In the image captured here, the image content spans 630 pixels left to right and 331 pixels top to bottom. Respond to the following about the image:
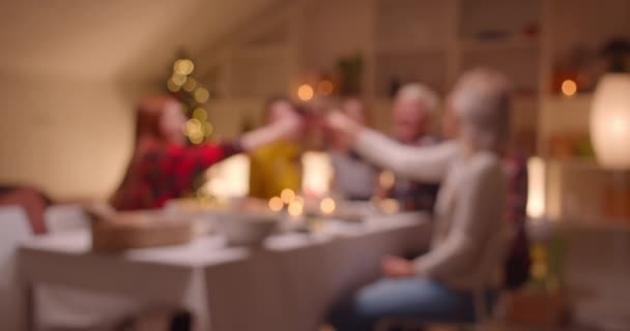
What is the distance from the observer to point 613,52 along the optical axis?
4.67 meters

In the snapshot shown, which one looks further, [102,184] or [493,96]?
[102,184]

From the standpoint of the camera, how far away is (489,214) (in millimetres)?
2639

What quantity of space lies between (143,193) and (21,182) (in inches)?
92.0

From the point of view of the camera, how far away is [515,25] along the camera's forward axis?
207 inches

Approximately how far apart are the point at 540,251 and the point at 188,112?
229cm

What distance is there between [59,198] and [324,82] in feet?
6.48

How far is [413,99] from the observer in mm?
3553

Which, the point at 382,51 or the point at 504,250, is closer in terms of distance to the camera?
the point at 504,250

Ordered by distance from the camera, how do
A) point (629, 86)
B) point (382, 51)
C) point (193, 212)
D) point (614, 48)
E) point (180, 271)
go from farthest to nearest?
point (382, 51)
point (614, 48)
point (629, 86)
point (193, 212)
point (180, 271)

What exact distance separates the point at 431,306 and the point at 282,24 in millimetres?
3820

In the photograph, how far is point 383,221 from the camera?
2.96 meters

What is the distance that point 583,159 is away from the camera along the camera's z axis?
471cm

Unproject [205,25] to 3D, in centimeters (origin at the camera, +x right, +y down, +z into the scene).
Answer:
(-78, -100, 564)

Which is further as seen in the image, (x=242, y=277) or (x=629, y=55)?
(x=629, y=55)

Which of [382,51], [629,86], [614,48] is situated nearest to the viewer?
[629,86]

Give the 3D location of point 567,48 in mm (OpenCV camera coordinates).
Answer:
(1573, -733, 4934)

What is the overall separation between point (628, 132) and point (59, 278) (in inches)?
114

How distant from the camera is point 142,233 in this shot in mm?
2107

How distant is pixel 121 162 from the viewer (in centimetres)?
589

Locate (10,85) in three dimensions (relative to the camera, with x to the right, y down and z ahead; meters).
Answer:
(-1.89, -0.50, 4.91)

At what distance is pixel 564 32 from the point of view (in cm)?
491

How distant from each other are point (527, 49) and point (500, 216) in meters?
2.79
